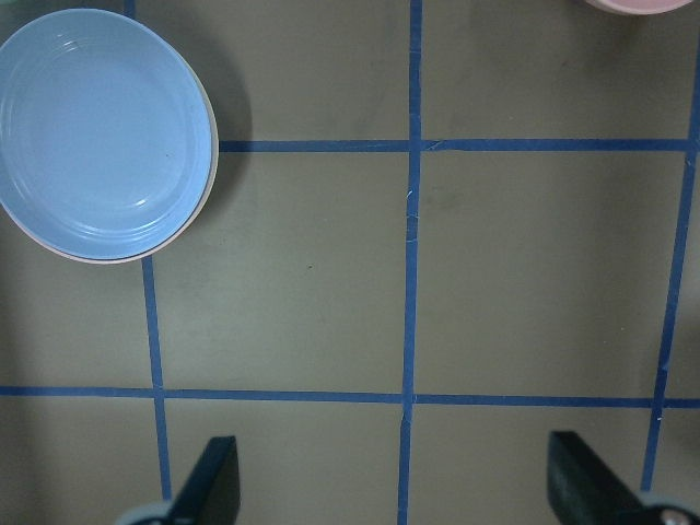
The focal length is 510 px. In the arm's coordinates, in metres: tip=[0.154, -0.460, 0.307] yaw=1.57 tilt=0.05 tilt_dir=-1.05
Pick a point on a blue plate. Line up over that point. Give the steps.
Blue plate: pixel (107, 128)
Where the gripper would land: (381, 278)
Error right in the picture ≈ -0.240 m
Error up in the picture ≈ 0.142 m
Picture right, in the arm's axes = (cos(yaw), sin(yaw)) = (cos(1.57), sin(1.57)) = (0.001, 1.000)
Picture up, in the arm's axes = (-sin(yaw), cos(yaw)) = (-1.000, 0.001)
Move = error right × picture right + error up × picture up = -0.240 × (0.001, 1.000) + 0.142 × (-1.000, 0.001) = (-0.142, -0.240) m
Goal = tip + move = (0.154, -0.460) + (-0.142, -0.240) = (0.012, -0.700) m
Distance to move = √((-0.142)² + (-0.240)²) = 0.279 m
Lined up to begin with (within 0.02 m)? 0.279 ≥ 0.02, so no
